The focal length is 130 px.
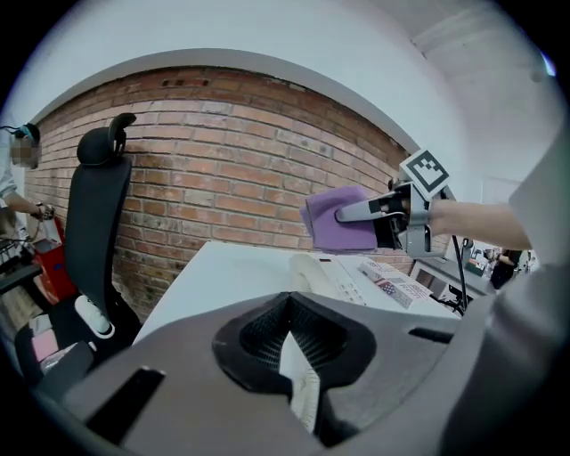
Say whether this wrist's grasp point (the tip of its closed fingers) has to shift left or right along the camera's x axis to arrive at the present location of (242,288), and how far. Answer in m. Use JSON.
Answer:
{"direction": "left", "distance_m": 0.108}

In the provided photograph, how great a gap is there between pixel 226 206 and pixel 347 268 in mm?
535

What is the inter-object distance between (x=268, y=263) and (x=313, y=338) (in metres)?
0.38

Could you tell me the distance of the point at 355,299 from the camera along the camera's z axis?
0.25 metres

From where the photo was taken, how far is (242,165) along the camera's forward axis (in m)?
0.46

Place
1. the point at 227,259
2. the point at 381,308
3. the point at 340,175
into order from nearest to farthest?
the point at 381,308 → the point at 227,259 → the point at 340,175

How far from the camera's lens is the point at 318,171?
1.743 ft

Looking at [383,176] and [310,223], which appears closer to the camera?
[310,223]

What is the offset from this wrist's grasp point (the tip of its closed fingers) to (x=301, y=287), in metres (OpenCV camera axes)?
(0.023, 0.068, 0.147)

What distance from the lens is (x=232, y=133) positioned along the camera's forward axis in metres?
0.42

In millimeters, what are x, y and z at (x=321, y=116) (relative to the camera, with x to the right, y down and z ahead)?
(154, -478, 474)

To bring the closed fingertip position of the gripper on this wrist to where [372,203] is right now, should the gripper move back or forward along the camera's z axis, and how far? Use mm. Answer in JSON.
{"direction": "forward", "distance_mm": 72}

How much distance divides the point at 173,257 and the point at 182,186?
298mm

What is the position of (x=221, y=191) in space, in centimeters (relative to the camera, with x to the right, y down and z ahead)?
(-23.8, -13.2, 45.8)

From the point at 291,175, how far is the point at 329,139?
0.24 meters

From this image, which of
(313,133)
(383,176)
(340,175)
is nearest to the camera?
(313,133)

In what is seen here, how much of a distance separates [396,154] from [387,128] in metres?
0.22

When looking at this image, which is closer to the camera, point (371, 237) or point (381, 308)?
point (371, 237)

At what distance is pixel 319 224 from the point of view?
0.24 meters

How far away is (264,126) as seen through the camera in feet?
1.43

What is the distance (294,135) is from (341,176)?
0.890 ft

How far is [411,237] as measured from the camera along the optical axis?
14.9cm

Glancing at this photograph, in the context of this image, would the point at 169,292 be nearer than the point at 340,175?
Yes

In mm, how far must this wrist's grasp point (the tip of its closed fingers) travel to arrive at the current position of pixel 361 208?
161

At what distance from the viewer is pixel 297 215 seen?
0.55 metres

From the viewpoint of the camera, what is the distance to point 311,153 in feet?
1.66

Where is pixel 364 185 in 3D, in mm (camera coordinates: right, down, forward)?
(394, -208, 606)
